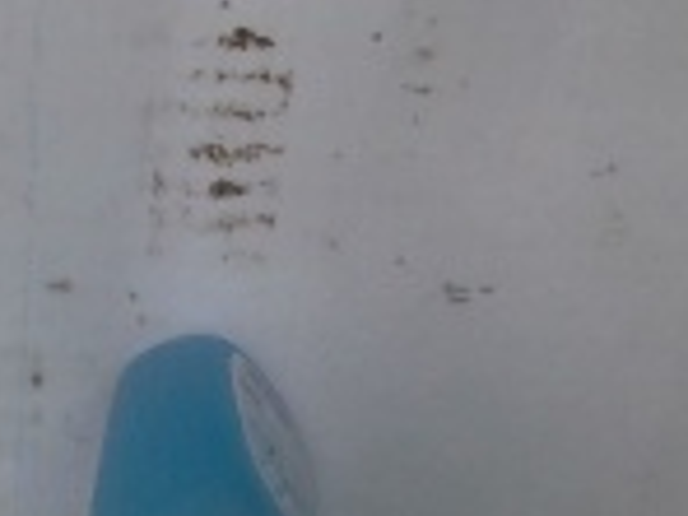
As far as I can tell, pixel (536, 132) is 32.7 centimetres from the camera.
The depth of pixel (513, 216) is 33.0 centimetres.
The estimated distance from pixel (425, 276) to pixel (639, 151) is 7.6 centimetres.
In camera coordinates, pixel (662, 416) has a depth of 34.7 centimetres.
Pixel (425, 276) appears at a camera distance of 32.9 centimetres.
The camera sees pixel (657, 513) at a depth of 35.2 centimetres.
